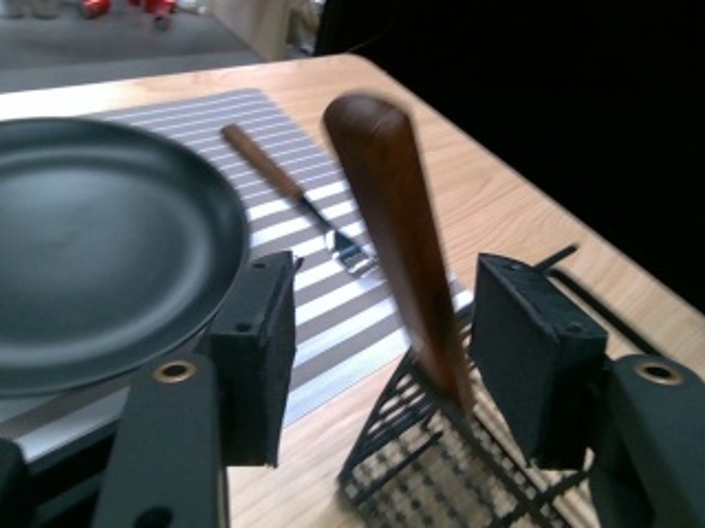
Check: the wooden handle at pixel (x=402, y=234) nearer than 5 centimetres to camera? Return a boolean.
false

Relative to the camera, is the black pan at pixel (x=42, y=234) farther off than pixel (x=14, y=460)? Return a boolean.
true

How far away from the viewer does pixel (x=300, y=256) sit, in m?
about 0.325 metres

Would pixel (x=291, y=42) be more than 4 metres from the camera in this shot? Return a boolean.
false

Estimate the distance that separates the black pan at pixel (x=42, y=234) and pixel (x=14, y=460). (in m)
about 0.271 metres

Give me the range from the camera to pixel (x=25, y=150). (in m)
about 0.306 metres

